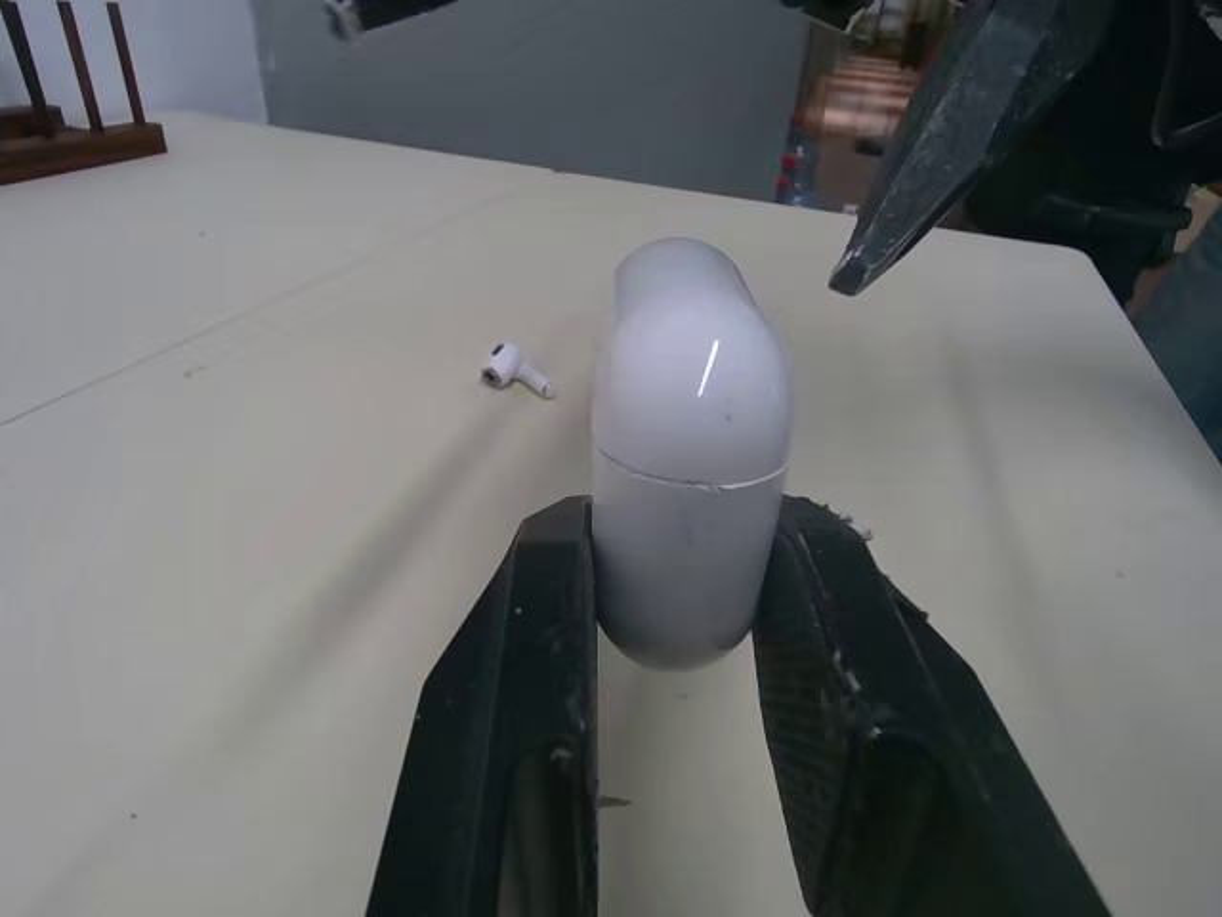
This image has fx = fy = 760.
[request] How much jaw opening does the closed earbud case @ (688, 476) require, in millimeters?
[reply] Approximately 19 mm.
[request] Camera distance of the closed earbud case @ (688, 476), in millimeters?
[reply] Approximately 70 mm.
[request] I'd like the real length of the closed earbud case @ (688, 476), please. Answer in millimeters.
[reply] Approximately 50 mm.
